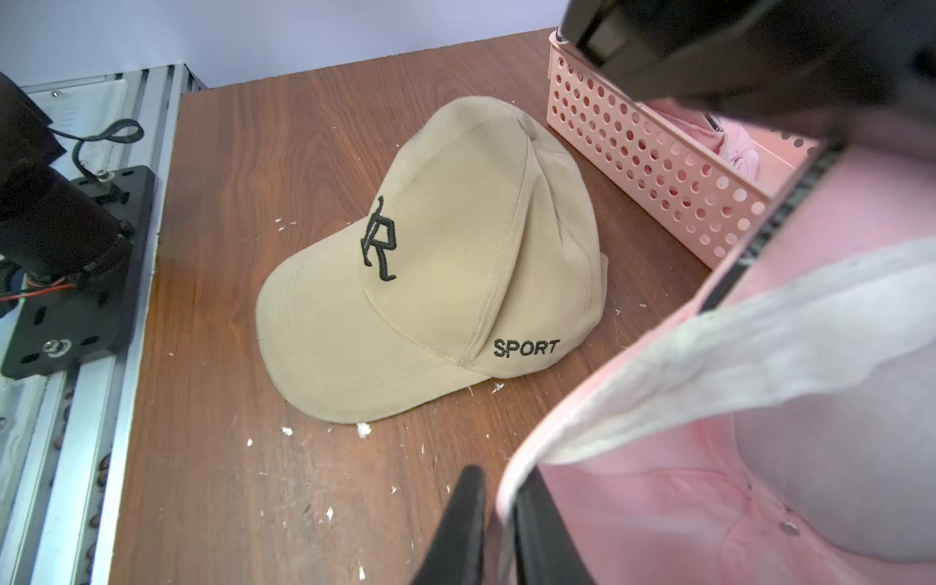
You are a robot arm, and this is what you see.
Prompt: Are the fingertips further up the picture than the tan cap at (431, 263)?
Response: no

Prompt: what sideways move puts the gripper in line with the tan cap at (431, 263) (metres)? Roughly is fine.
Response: left by 0.04 m

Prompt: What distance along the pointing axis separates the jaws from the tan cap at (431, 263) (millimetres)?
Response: 137 mm

